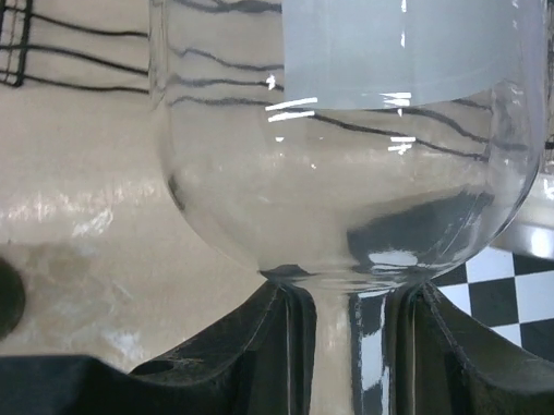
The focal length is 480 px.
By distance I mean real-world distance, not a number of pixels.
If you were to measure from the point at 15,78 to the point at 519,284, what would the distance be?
0.39m

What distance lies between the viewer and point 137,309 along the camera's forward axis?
36.6cm

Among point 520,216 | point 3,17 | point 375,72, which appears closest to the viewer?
point 375,72

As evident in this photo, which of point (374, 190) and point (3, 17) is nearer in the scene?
point (374, 190)

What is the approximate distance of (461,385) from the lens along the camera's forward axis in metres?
0.07

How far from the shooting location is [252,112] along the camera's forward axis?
0.340 ft

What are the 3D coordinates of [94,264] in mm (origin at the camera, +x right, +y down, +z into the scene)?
(-130, 41, 366)

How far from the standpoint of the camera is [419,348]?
0.366 ft

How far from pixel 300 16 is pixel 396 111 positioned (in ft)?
0.09

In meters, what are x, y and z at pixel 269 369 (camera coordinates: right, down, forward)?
(-0.001, 0.028, 0.083)

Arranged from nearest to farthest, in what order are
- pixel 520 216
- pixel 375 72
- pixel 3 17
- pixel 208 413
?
pixel 208 413, pixel 375 72, pixel 520 216, pixel 3 17

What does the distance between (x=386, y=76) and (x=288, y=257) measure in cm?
4.6

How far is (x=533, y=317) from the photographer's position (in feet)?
1.06

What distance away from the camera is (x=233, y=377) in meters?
0.07

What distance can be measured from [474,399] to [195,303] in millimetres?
313

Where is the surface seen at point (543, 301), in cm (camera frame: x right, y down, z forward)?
(19.7, 7.0, 32.2)

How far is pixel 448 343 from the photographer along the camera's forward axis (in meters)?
0.08

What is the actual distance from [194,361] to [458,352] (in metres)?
0.04

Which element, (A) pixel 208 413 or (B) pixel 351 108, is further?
(B) pixel 351 108

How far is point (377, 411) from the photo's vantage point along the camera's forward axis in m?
0.11

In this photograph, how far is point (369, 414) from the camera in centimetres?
11.3

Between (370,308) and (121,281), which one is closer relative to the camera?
(370,308)
